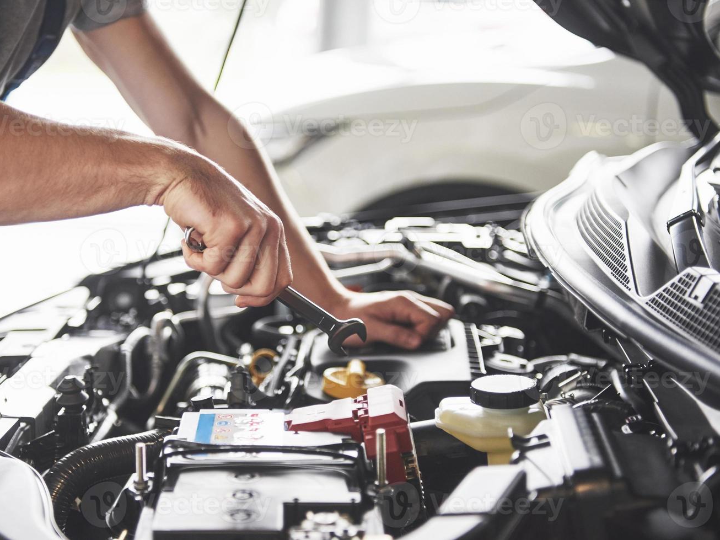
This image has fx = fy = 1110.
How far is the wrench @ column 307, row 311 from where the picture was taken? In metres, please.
1.098 metres
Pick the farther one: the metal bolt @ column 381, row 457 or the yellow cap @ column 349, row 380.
the yellow cap
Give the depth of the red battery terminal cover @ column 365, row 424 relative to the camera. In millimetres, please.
971 millimetres
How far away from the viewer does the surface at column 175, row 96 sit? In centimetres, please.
140.1 centimetres
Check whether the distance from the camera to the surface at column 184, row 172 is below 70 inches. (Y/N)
Y
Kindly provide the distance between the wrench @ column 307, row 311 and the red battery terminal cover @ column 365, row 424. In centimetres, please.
16.6 centimetres
